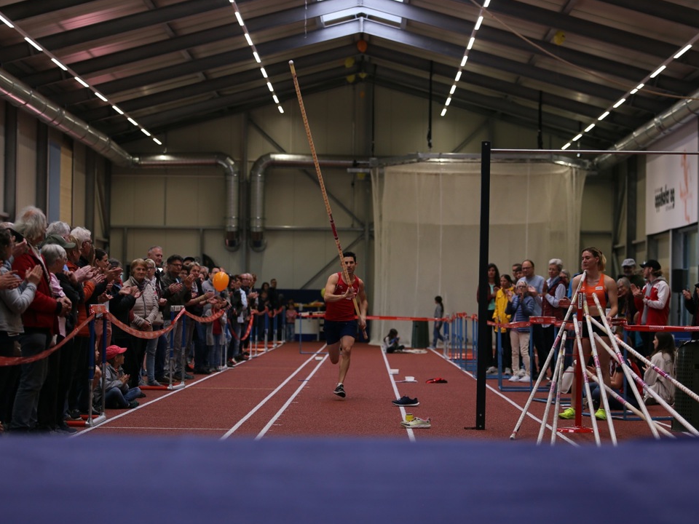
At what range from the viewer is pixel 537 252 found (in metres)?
24.9

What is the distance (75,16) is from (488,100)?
13.5m

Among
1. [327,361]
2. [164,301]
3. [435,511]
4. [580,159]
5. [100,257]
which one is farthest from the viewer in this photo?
[580,159]

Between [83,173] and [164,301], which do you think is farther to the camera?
[83,173]

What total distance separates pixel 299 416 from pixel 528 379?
6.42m

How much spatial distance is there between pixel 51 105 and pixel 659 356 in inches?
641

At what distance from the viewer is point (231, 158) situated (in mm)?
29586

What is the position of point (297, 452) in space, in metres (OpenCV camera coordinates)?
(-0.09, 0.33, 1.62)

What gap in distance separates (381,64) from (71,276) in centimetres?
2124

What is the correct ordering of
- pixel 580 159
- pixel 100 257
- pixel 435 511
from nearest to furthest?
pixel 435 511 → pixel 100 257 → pixel 580 159

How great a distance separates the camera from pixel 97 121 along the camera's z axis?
26.3 metres

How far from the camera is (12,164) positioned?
69.9ft

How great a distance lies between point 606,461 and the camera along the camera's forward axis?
1.58 meters

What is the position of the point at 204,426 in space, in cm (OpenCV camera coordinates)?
(-136, 155, 883)

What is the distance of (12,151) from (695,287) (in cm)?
1578

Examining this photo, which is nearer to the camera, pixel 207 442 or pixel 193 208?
pixel 207 442

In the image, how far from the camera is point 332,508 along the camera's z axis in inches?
59.6

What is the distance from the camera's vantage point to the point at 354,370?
17403mm

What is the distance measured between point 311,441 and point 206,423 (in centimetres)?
769

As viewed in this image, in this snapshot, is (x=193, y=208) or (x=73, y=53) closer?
(x=73, y=53)

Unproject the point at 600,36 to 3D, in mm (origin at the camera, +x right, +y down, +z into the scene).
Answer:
(5080, -4579, 18972)

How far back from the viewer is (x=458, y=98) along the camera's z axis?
28568mm

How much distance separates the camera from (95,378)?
9367mm
